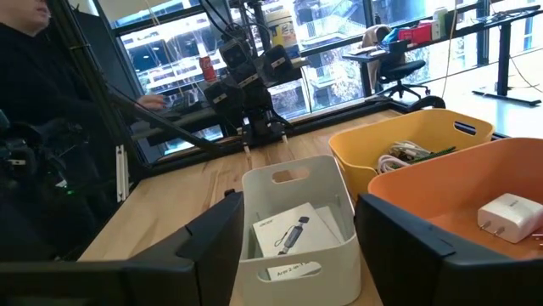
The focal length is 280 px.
To get my fingers lined up with the white charger block seen at 510,217, which way and how far do I move sideways? Round it. Right by 23 cm
To get my fingers lined up with the box seen at 328,288, which way and how far do I move sideways? Round it. Right by 4 cm
What is the vertical displacement of the box seen at 328,288 from the gripper axis in the gripper's frame? Round it. Down by 15 cm
How far must the end effector move forward until its tips are level with the white charger block seen at 510,217? Round it. About 14 cm
how far ahead of the gripper tips is the box seen at 328,288 along its axis
Round it. About 10 cm
The white charger block seen at 510,217 - up or down from the tool axis in the wrist image? Down
